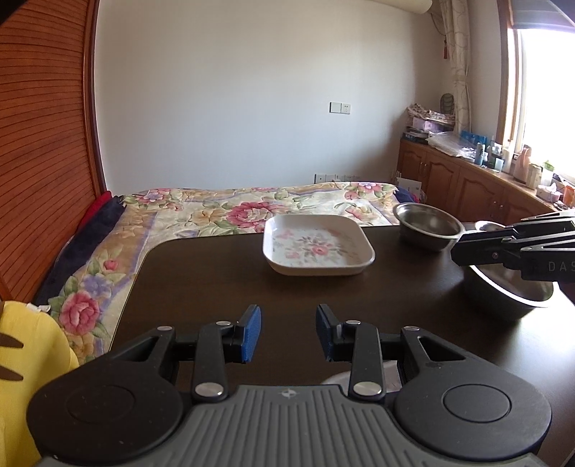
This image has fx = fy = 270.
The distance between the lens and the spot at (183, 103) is 163.1 cm.
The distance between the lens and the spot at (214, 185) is 201.6 cm.
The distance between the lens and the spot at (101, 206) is 89.6 cm.
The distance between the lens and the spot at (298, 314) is 28.0 cm.
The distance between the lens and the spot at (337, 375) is 21.4 cm.
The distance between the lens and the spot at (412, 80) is 177.1 cm.
